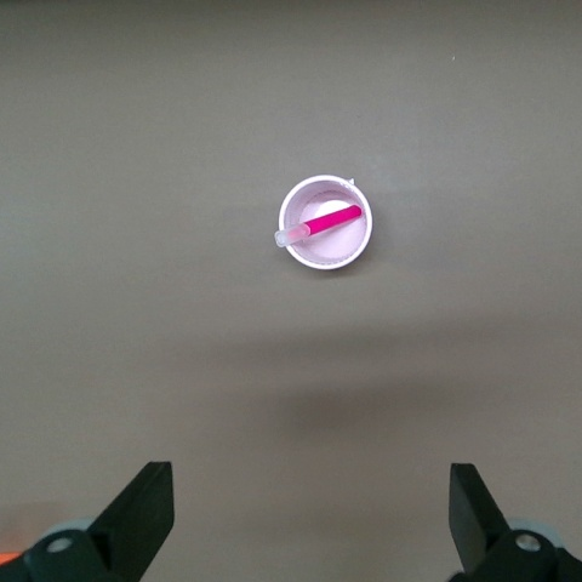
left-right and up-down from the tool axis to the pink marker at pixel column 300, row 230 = 3.2 cm left, then 9.9 cm up.
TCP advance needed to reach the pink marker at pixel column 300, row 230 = 29.7 cm.
